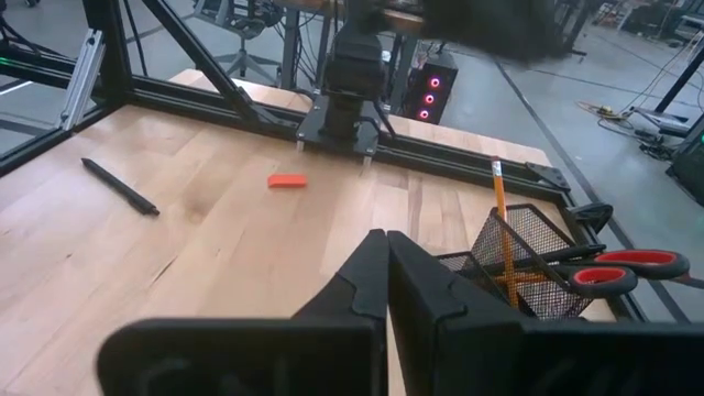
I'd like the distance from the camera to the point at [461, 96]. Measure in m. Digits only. 3.462
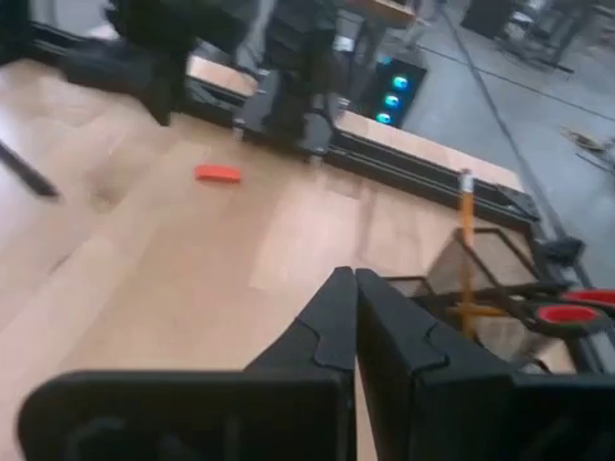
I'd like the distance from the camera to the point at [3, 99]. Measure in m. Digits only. 0.463
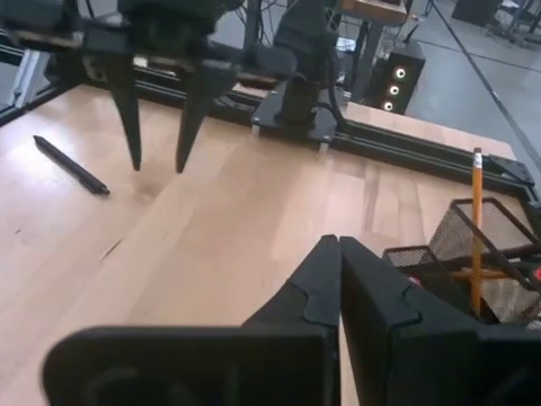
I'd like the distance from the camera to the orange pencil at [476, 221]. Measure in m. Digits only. 0.320
